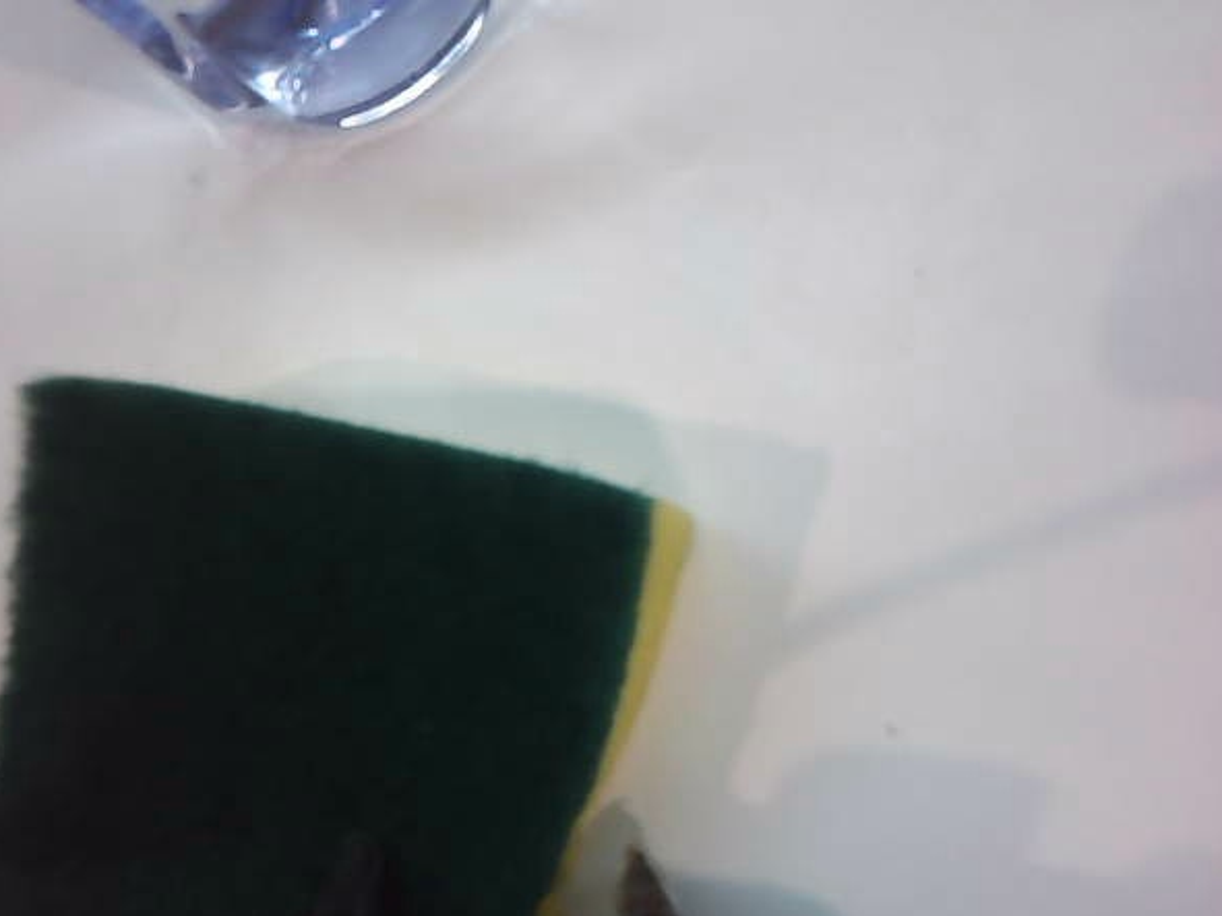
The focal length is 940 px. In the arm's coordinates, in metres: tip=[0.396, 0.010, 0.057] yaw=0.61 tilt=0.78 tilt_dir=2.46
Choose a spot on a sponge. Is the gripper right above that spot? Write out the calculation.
Sponge: at (300, 635)
Spot straight below the gripper: (554, 835)
Gap right in the image ≈ -0.031 m
Gap up in the image ≈ 0.023 m
Image right, in the arm's axes = (cos(yaw), sin(yaw)) = (cos(0.61), sin(0.61)) = (0.820, 0.573)
Image up, in the arm's axes = (-sin(yaw), cos(yaw)) = (-0.573, 0.820)
Move = gap right * image right + gap up * image up = -0.031 * (0.820, 0.573) + 0.023 * (-0.573, 0.820) = (-0.039, 0.001) m
Target = tip + move = (0.396, 0.010) + (-0.039, 0.001) = (0.357, 0.011) m
Distance to move = sqrt((-0.039)^2 + 0.001^2) = 0.039 m
Lined up (within 0.02 m)? 0.039 >= 0.02, so no
